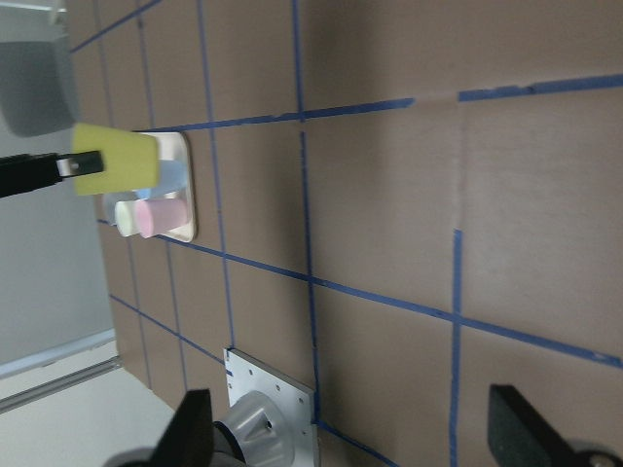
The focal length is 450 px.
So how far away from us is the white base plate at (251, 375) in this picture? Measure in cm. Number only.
85
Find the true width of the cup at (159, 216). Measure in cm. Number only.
6
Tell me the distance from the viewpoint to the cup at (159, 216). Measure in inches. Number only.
34
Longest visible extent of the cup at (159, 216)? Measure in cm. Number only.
10
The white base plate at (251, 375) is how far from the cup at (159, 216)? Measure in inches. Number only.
14
